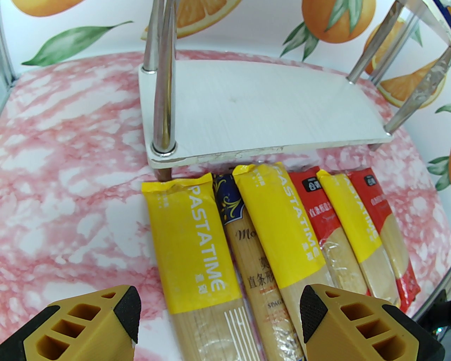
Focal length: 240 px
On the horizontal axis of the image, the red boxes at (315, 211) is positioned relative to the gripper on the right.
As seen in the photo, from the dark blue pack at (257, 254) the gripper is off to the left.
